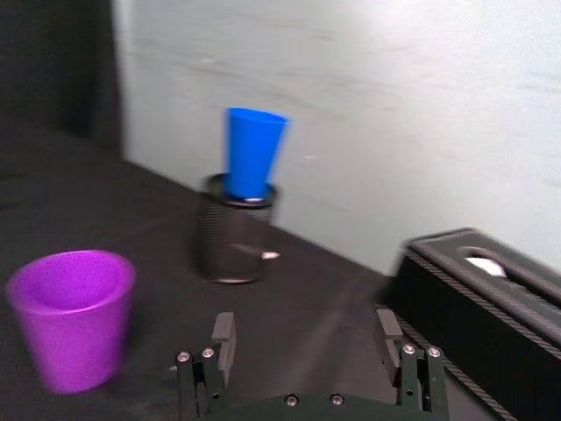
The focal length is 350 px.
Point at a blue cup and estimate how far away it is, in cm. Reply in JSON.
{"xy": [256, 131], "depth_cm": 32.1}
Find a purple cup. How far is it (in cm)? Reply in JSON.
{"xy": [68, 298], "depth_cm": 24.9}
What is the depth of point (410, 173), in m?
0.658
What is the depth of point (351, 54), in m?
0.653
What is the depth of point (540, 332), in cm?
25.1
